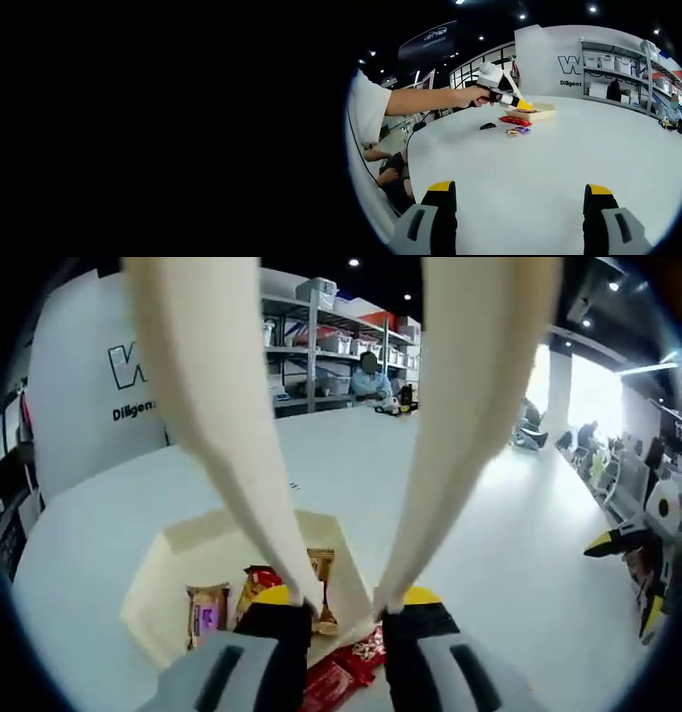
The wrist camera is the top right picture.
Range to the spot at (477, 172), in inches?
6.9in
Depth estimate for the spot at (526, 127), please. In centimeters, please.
34.2cm
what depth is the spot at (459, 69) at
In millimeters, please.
4115mm
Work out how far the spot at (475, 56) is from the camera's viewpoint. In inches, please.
134.7in
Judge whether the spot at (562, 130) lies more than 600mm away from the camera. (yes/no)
no
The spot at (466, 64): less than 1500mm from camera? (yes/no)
no
